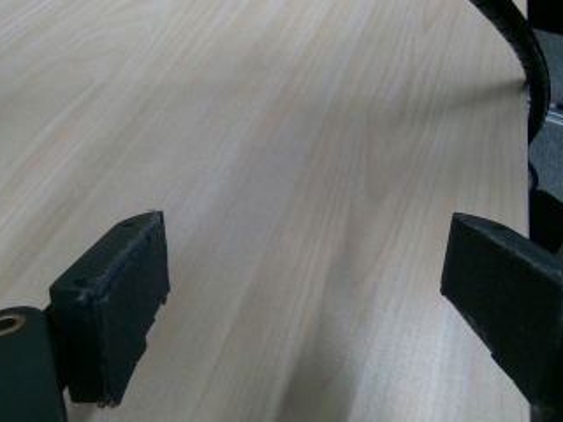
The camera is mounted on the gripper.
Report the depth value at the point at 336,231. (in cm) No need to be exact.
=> 17 cm
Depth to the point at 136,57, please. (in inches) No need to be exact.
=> 9 in
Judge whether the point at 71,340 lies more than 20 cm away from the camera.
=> no
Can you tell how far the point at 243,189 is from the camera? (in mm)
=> 174 mm
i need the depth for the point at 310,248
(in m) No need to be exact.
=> 0.16 m
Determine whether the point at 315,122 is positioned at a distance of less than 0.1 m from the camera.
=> no
